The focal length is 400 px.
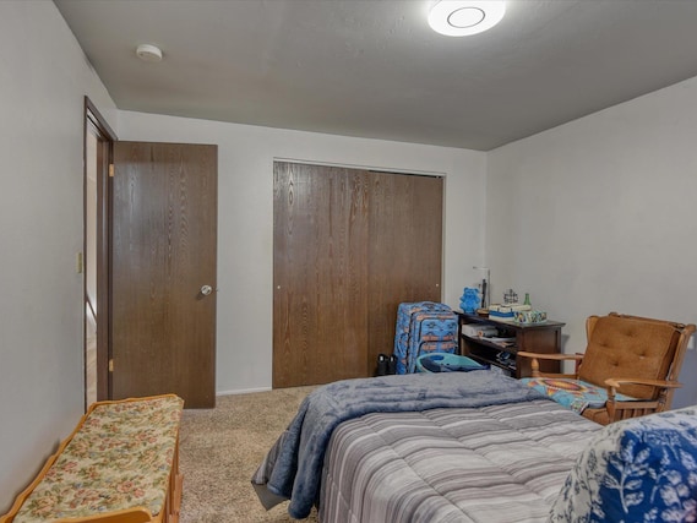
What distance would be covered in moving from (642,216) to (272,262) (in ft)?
9.59

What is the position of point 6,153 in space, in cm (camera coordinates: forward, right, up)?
(135, -116, 37)

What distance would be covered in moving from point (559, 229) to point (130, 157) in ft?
11.7

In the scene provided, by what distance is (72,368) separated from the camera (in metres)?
2.03

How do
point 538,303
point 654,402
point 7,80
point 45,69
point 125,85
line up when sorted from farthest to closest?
point 538,303 → point 125,85 → point 654,402 → point 45,69 → point 7,80

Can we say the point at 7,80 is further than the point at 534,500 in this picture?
Yes

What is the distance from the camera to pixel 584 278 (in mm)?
3265

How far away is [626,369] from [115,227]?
3.67 metres

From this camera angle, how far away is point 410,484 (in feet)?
3.87

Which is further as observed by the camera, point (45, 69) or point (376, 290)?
point (376, 290)

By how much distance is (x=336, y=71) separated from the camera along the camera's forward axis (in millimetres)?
2499

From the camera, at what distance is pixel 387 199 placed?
4132mm

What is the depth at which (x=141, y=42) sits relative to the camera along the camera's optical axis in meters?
2.16

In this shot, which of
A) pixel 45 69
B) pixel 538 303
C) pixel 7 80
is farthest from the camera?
pixel 538 303

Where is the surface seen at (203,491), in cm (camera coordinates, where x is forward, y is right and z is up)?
(210, -76, -121)

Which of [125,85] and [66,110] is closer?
[66,110]

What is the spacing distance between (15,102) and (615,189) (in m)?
3.57

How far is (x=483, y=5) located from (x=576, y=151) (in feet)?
6.77

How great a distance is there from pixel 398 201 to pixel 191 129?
2076mm

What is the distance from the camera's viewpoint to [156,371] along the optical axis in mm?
3116

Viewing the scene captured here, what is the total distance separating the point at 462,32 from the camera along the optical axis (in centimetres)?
192

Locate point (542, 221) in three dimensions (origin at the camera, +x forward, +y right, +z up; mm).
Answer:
(3672, 1764, 369)

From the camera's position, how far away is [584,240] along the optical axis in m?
3.26
